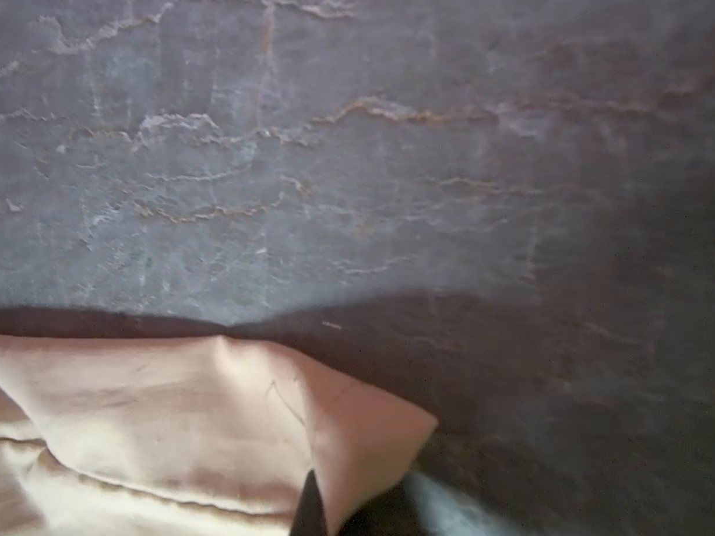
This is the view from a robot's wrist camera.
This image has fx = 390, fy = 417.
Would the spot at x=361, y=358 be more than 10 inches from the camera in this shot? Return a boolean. false
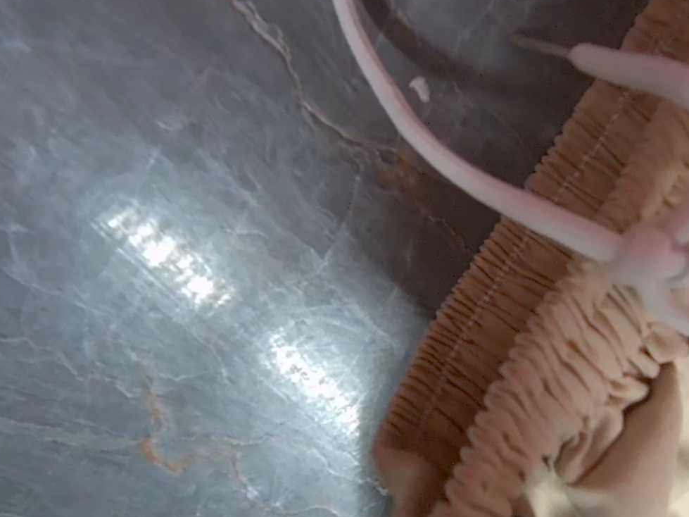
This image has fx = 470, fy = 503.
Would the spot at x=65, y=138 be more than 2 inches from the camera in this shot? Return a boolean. true
